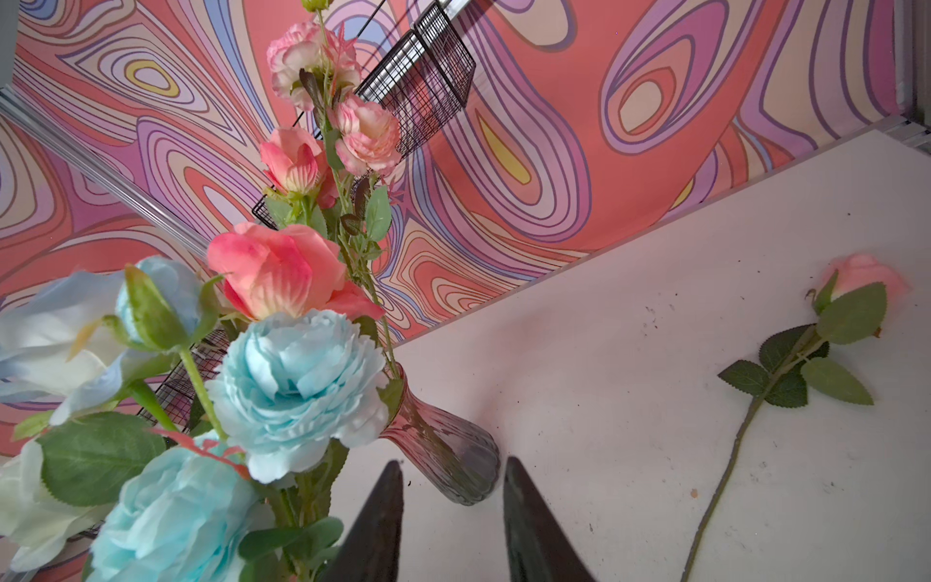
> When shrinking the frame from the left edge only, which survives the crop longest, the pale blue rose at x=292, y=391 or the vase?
the vase
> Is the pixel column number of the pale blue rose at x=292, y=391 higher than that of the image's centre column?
no
